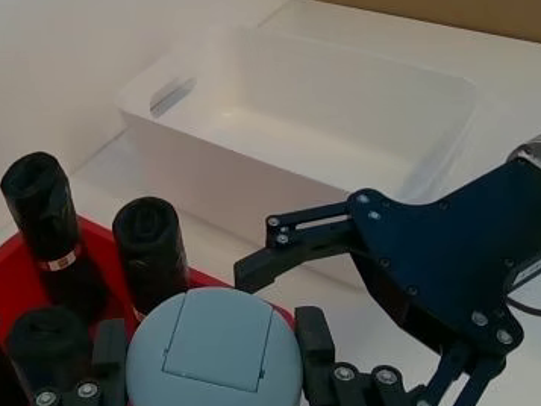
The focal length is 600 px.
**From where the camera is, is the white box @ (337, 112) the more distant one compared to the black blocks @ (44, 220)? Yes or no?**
yes

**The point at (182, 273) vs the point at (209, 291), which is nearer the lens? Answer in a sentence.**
The nearer one is the point at (209, 291).

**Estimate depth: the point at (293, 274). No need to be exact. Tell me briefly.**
Close to 22 inches.

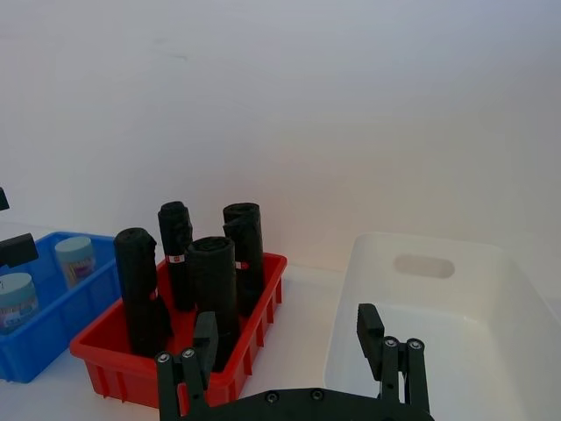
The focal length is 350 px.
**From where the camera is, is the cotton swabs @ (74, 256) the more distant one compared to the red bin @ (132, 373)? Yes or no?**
yes

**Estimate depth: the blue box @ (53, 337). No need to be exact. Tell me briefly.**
Close to 16 inches.

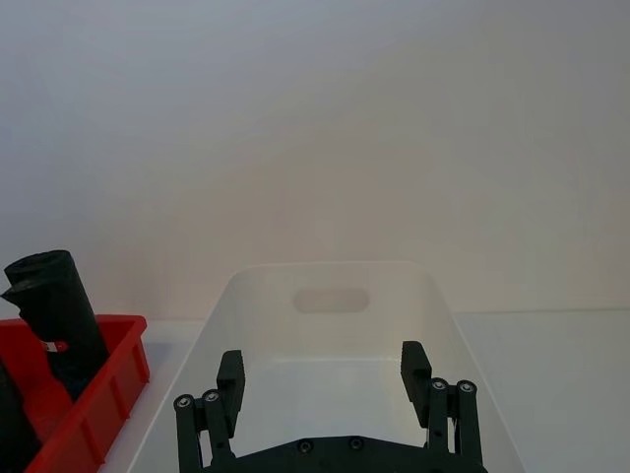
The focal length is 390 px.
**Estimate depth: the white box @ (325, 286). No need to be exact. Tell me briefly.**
Close to 16 inches.

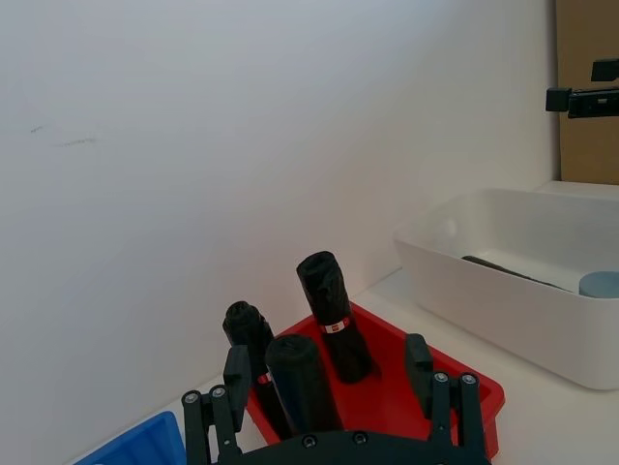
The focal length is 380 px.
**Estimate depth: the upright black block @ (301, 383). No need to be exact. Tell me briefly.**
Close to 11 inches.

